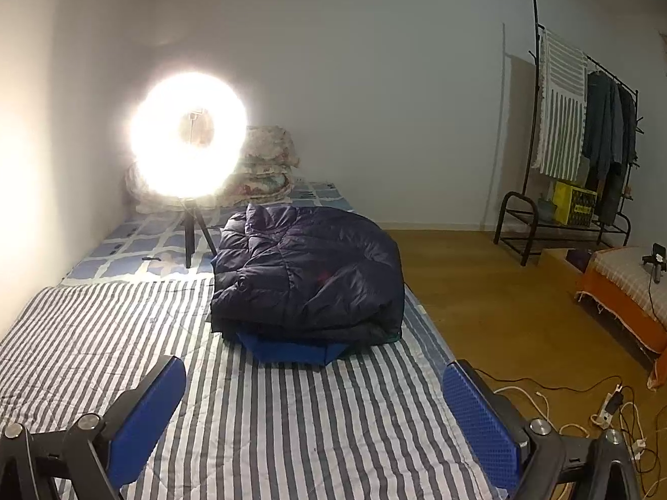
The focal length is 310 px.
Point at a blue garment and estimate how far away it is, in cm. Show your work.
Position in the image: (294, 350)
Endpoints: (240, 344), (338, 358)
Apparent size = √((338 − 240)² + (358 − 344)²) = 99 px
Real size ≈ 15.0 cm
Depth = focal length × real size / apparent size = 310 × 15.0 / 99 = 47.0 cm
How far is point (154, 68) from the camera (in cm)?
132.7
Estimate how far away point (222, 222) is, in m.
1.122
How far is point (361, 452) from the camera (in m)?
0.347
